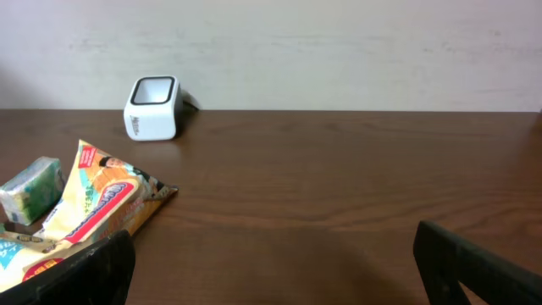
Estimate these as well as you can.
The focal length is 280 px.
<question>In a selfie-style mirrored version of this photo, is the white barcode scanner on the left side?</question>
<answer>No</answer>
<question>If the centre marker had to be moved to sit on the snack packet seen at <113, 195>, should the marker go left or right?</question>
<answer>Left</answer>
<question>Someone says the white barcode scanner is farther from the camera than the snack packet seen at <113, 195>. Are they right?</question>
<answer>Yes</answer>
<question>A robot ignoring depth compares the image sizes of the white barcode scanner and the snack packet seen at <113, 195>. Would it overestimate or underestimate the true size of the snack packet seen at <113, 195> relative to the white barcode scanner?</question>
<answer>Overestimate</answer>
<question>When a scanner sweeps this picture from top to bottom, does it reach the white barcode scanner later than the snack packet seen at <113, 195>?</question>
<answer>No</answer>
